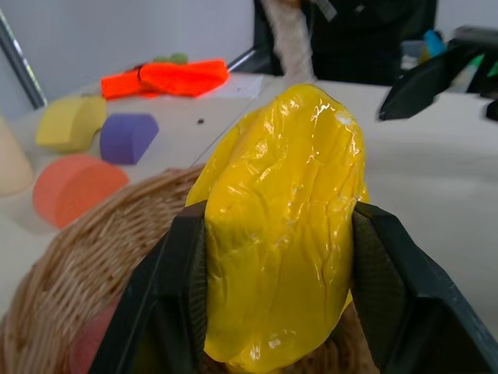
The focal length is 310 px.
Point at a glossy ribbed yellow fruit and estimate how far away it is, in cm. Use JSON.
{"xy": [281, 183], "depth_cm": 8.7}
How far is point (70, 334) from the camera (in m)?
0.19
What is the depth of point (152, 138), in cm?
48.9
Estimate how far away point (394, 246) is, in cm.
6.8
